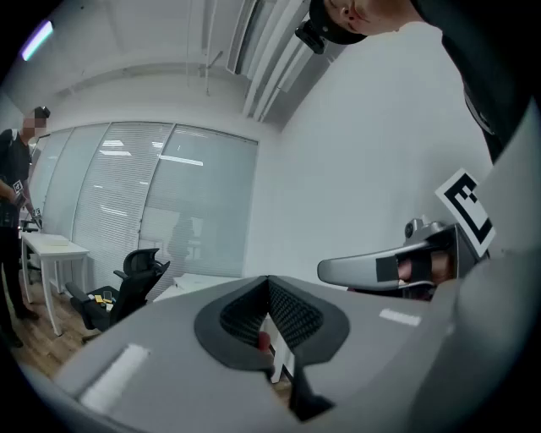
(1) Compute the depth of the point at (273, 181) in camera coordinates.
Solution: about 1.504 m
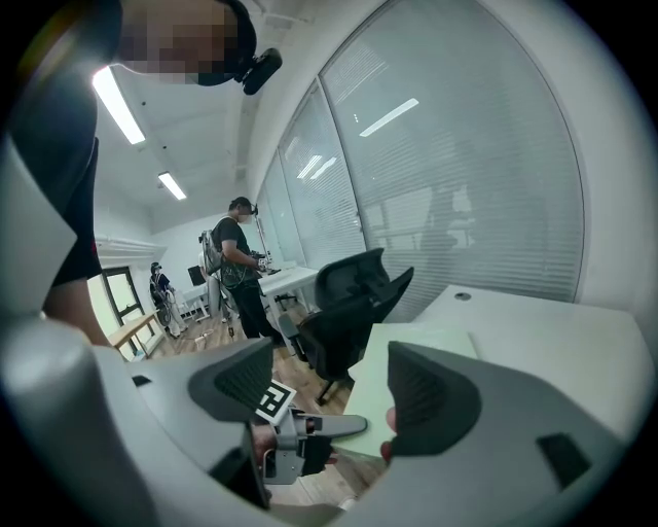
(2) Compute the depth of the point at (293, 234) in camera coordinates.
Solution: about 1.998 m
